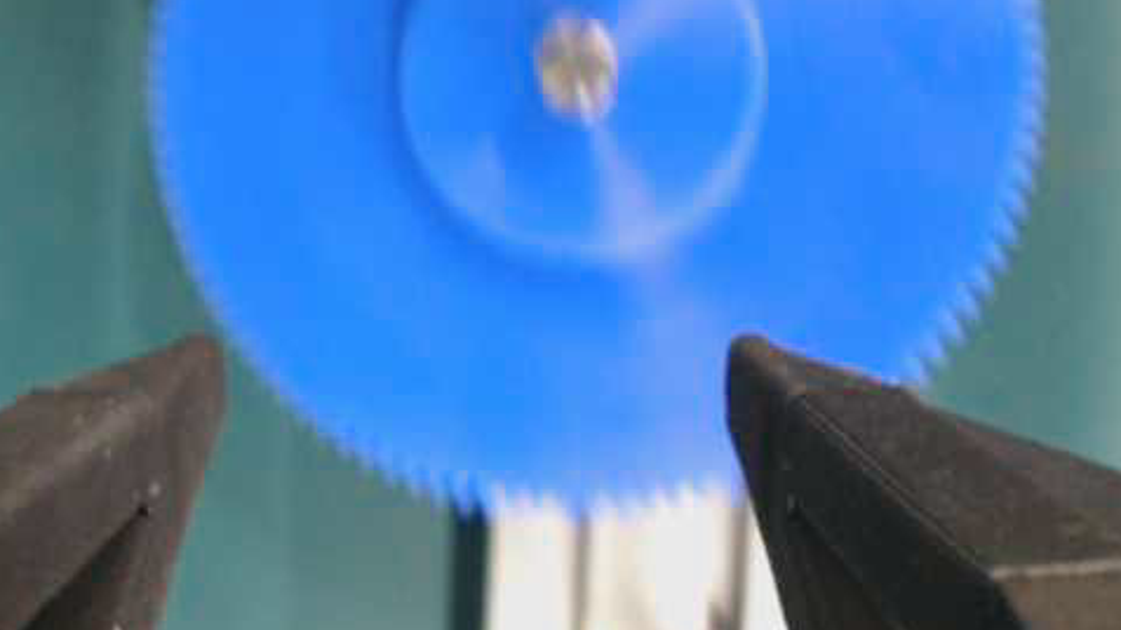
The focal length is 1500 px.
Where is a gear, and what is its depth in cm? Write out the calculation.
Pixel: (591, 273)
Edge pixels: (156, 131), (1037, 131)
Size in pixels = 1037 - 156 = 881 px
True size ≈ 15.2 cm
Distance from the camera = focal length × true size / size in pixels = 1500 × 15.2 / 881 = 25.9 cm
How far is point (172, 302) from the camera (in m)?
0.314
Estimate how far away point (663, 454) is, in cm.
26.1
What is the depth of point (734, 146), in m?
0.248
